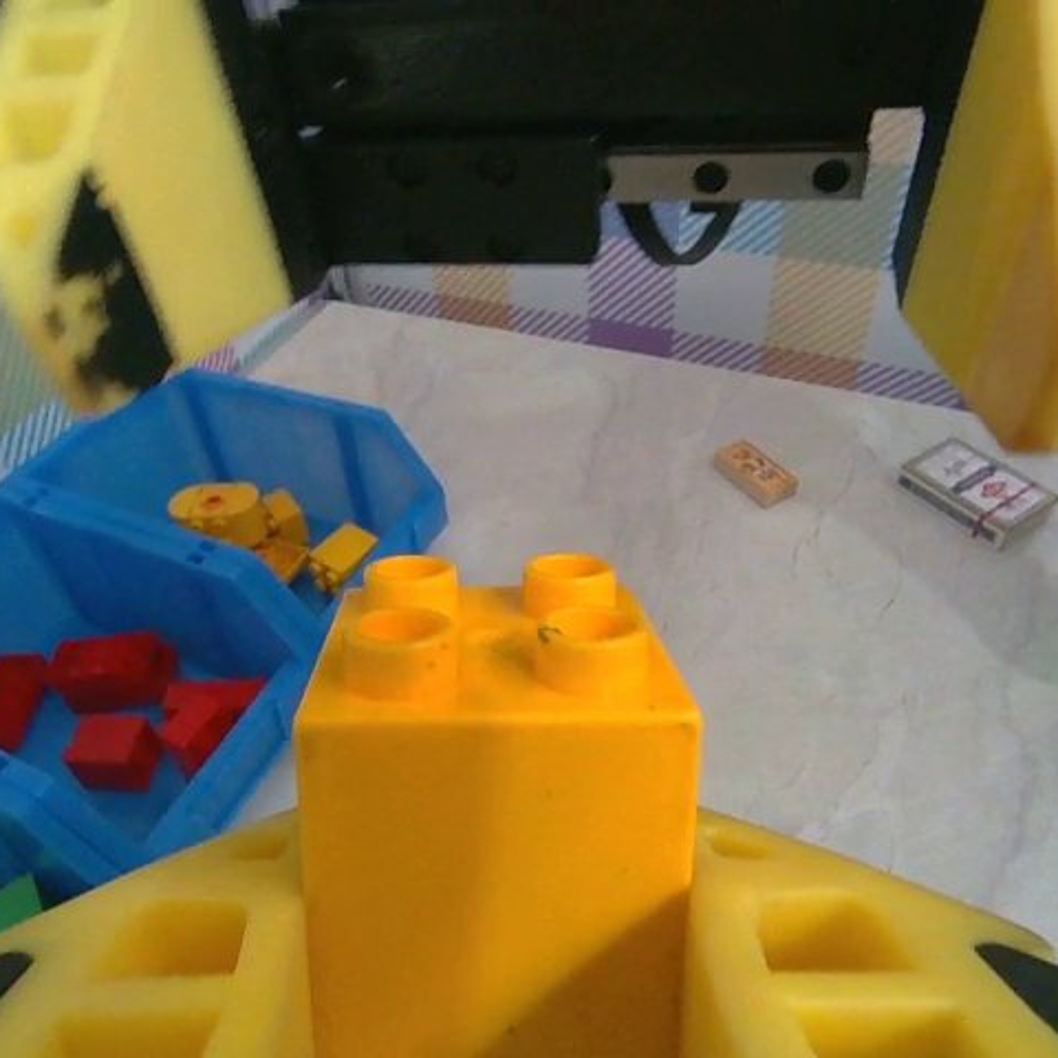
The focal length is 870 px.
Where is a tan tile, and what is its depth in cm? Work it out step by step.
Position in the image: (759, 468)
Edge pixels: (723, 447), (788, 499)
Apparent size = sqrt((788 - 723)^2 + (499 - 447)^2) = 83 px
Physical size ≈ 6.5 cm
Distance = focal length * physical size / apparent size = 870 * 6.5 / 83 = 68.1 cm
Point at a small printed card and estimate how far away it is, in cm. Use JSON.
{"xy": [981, 488], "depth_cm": 60.2}
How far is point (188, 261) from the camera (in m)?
0.113
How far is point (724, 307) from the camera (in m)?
0.809
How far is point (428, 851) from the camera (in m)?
0.067
